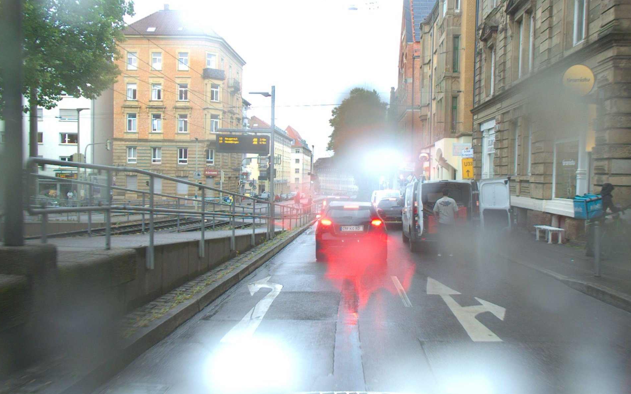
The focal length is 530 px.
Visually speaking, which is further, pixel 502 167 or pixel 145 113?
pixel 145 113

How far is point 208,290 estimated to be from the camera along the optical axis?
27.3 ft

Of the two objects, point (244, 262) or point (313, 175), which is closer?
point (244, 262)

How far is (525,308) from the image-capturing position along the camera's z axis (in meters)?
7.45

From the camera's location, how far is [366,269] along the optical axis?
12.3 metres

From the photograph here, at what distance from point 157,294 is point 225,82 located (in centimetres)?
6426

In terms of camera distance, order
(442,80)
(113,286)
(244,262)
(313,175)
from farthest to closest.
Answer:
(313,175)
(442,80)
(244,262)
(113,286)

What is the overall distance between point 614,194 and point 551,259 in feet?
8.39

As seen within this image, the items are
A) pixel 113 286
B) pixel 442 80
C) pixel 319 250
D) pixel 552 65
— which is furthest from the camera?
pixel 442 80

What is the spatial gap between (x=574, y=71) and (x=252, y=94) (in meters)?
9.07

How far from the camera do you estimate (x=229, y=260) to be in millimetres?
11243

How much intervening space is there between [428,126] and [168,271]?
133 feet

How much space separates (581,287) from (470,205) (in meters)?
6.93

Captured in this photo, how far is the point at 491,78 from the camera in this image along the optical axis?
83.6 ft

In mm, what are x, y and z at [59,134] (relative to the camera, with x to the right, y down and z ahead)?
(-31297, -7328, 65711)

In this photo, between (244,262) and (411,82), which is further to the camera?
(411,82)

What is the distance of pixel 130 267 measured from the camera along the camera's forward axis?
6.01 metres

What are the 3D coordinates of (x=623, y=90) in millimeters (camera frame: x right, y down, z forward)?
(7327, -2420, 12647)

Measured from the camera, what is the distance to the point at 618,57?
1266 cm

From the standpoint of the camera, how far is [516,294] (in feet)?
28.3

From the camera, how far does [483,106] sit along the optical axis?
25216 mm

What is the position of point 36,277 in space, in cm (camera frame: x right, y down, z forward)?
(-216, 60, 416)

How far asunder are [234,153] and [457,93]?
19.4 m
